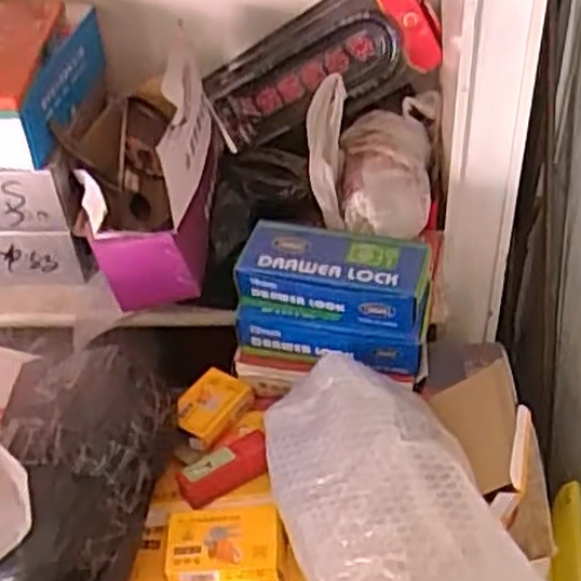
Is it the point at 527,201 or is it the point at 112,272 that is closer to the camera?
the point at 112,272

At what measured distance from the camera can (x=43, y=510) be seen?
628 millimetres

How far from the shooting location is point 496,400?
736 mm

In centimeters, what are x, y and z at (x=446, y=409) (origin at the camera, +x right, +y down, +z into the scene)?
(14.4, 11.0, 75.5)

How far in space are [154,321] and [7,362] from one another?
145 mm

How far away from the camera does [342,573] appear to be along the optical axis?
56.5 cm

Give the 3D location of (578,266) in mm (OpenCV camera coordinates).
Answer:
(308, -26, 872)

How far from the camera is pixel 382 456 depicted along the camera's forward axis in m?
0.611

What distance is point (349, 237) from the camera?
2.450 ft

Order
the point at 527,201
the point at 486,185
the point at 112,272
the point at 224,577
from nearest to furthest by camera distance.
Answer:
the point at 224,577 → the point at 112,272 → the point at 486,185 → the point at 527,201

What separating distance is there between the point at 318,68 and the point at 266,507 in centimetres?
47.7

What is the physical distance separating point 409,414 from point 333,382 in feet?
0.234

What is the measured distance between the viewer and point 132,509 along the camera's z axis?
0.663m

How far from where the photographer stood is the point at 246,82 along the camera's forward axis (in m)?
0.913

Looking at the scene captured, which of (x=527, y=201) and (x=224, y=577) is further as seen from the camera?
(x=527, y=201)

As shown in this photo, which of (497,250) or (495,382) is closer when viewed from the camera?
(495,382)

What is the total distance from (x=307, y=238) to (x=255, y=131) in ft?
0.771

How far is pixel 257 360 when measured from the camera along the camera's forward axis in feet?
2.539

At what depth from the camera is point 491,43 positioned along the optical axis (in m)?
0.736

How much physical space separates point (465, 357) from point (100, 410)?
364 mm

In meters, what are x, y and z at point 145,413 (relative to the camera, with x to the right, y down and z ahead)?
(-0.121, 0.103, 0.696)

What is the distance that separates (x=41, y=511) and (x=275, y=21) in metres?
0.586

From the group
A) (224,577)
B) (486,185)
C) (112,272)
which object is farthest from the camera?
(486,185)
